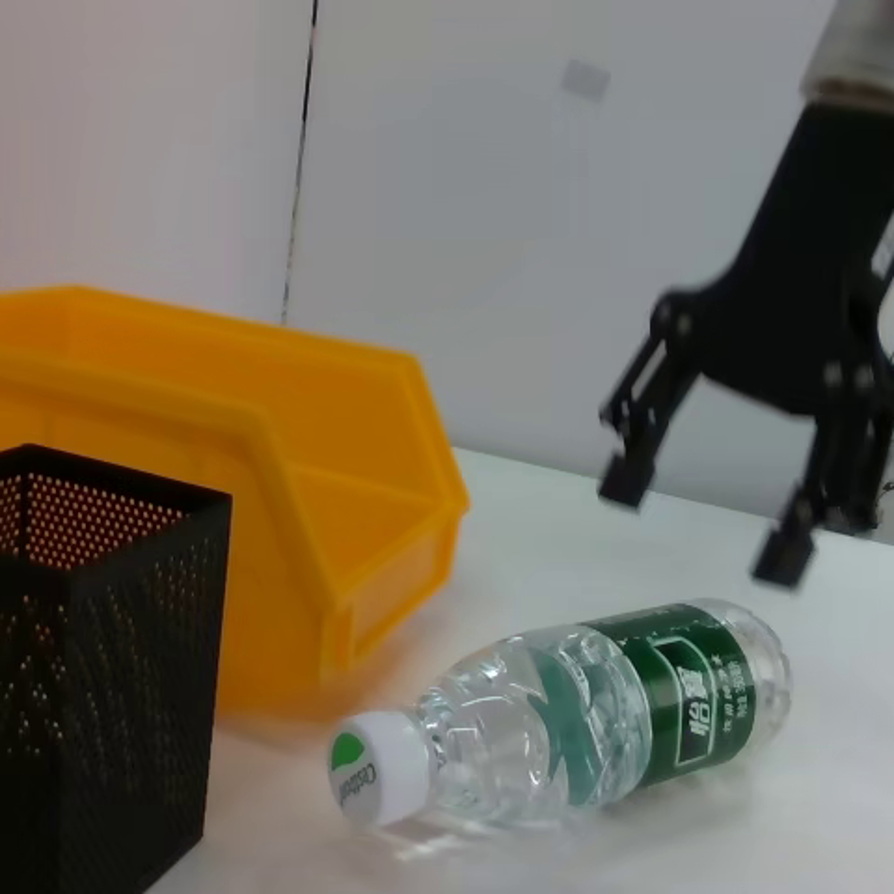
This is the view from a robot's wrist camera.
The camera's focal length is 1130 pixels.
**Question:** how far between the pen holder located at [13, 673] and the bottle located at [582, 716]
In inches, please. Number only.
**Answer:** 6.9

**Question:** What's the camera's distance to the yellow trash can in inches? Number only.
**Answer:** 14.7

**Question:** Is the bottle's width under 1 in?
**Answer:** no

